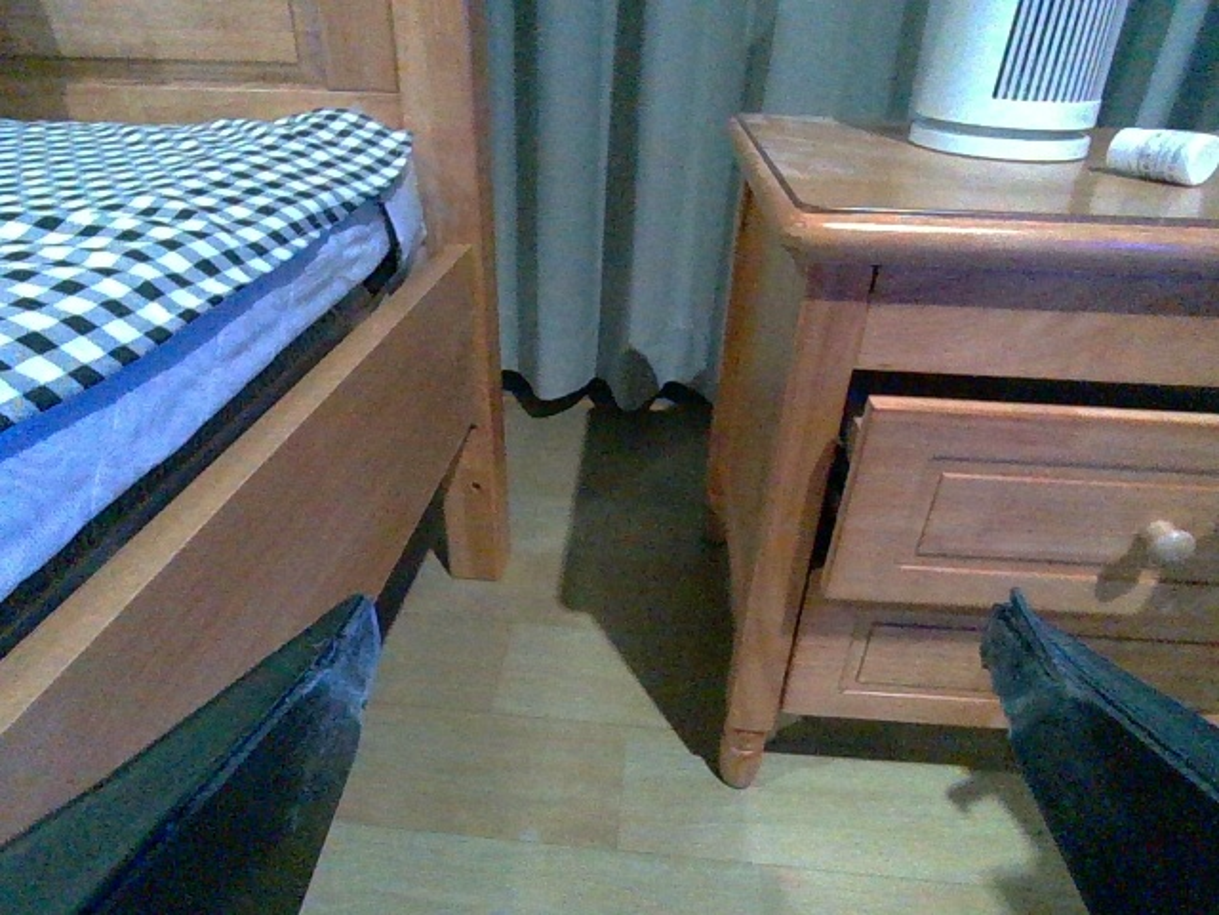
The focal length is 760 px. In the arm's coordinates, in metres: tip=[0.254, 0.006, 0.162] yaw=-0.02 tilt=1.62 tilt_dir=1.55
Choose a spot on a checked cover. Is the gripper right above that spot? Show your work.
Checked cover: pixel (172, 231)
Spot straight below the gripper: below the picture
Error right in the picture: about -0.199 m
Error up in the picture: about 0.260 m
Picture right, in the arm's axes = (cos(yaw), sin(yaw)) = (cos(-0.02), sin(-0.02)) = (1.000, -0.020)
Picture up, in the arm's axes = (-sin(yaw), cos(yaw)) = (0.020, 1.000)
Move = error right * picture right + error up * picture up = -0.199 * (1.000, -0.020) + 0.260 * (0.020, 1.000) = (-0.194, 0.264) m
Target = tip + move = (0.254, 0.006) + (-0.194, 0.264) = (0.060, 0.270) m
Distance to move = sqrt((-0.194)^2 + 0.264^2) = 0.328 m
Lined up (within 0.02 m)? 0.328 >= 0.02, so no
